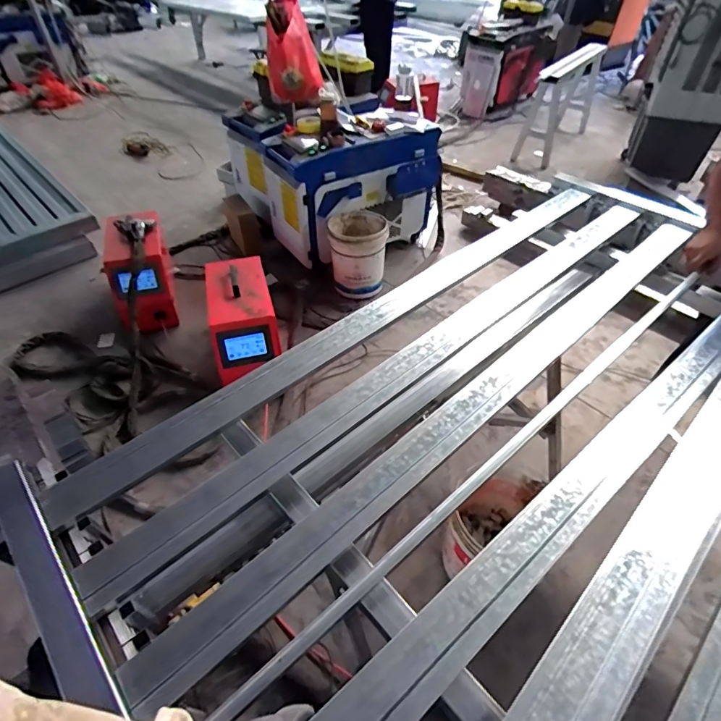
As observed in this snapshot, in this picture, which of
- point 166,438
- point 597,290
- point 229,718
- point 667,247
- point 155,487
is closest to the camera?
point 229,718

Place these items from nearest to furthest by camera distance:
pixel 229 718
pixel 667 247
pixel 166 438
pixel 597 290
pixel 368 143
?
pixel 229 718 → pixel 166 438 → pixel 597 290 → pixel 667 247 → pixel 368 143

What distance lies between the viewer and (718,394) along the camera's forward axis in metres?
0.817

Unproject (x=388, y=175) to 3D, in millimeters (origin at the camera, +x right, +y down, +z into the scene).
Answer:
(146, -970, 2321)

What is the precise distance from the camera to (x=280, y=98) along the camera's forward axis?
223.0 cm

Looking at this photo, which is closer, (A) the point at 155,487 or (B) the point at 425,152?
(A) the point at 155,487

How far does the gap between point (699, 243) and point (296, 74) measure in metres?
1.787

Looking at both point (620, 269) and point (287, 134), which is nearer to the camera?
point (620, 269)

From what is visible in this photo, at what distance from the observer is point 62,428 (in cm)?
176.2

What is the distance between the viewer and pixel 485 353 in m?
1.128

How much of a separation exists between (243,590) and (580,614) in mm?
440

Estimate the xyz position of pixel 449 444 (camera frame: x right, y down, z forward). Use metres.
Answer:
(0.159, 0.151, 0.792)

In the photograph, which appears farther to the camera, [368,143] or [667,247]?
[368,143]

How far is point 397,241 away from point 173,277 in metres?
1.382

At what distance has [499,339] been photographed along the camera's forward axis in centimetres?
116.3

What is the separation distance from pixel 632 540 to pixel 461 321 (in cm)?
54.2

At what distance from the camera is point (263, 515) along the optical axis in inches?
32.92

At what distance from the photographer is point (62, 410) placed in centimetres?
188.5

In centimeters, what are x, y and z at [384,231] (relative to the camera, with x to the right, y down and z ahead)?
(12.3, -65.4, 224.1)

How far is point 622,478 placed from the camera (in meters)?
0.747

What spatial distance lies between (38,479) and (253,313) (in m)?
1.140

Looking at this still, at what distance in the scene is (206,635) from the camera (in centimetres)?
58.6

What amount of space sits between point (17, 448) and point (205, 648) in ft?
1.851
